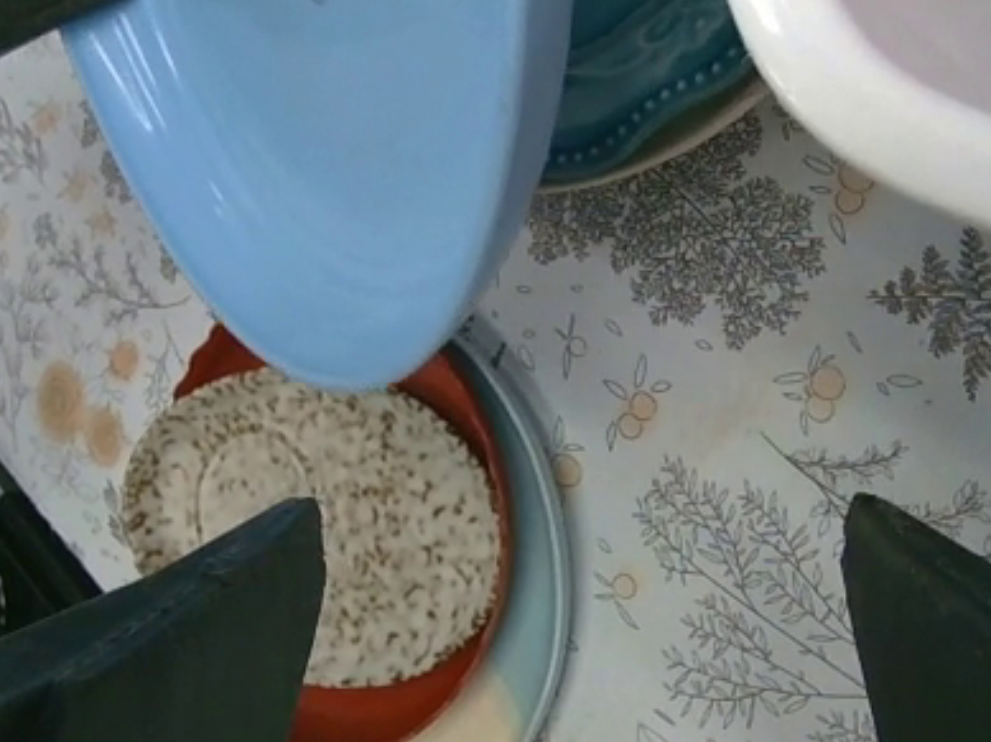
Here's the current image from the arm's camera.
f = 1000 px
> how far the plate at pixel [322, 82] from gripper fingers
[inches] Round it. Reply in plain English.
approx 5 inches
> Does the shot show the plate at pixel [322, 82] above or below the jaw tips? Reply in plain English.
The plate at pixel [322, 82] appears above the jaw tips in the shot.
